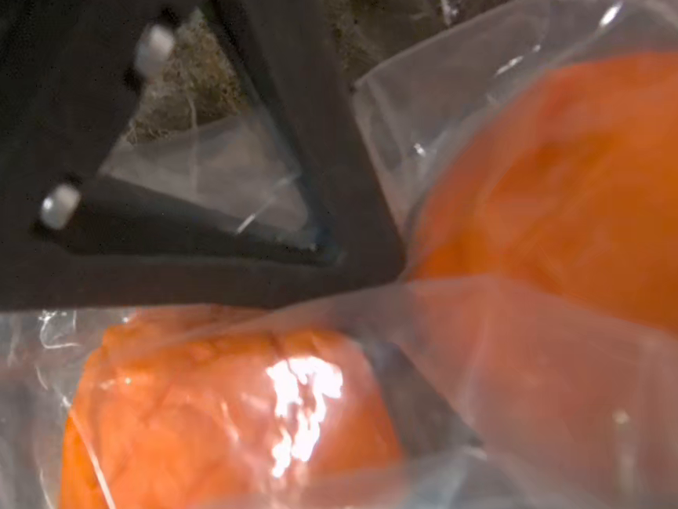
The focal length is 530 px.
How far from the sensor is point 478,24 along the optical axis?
0.196 metres

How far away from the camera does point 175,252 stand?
0.255 feet

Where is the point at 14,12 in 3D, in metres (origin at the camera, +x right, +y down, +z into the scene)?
(-0.032, -0.023, 0.047)

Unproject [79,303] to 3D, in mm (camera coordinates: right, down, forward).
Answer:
(-37, 7, 69)

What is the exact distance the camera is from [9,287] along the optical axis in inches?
2.38

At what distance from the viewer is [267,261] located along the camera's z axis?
8.9 centimetres

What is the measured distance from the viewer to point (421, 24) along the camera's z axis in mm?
197

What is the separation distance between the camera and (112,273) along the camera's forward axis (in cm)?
7.0

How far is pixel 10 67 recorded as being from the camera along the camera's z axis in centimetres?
4.9

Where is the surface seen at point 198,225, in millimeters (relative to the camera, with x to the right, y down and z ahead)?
(-24, -5, 86)

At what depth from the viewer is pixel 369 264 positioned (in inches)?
4.03

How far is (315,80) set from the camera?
0.245 feet
